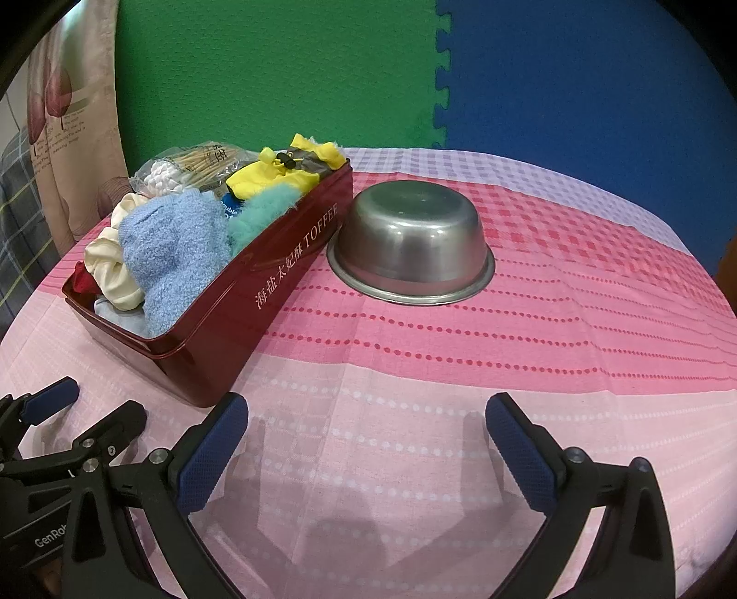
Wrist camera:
From the lens, the pink woven tablecloth @ (529, 368) is about 14.9 centimeters away.
From the lens, the spot at (512, 182) is about 35.8 centimeters away.
From the lens, the spot at (608, 328) is about 16.9 centimeters away.
From the lens, the spot at (479, 154) is about 43.7 centimeters away.
From the lens, the spot at (158, 382) is about 13.2 centimeters away.
From the lens, the spot at (331, 462) is about 11.7 centimeters away.
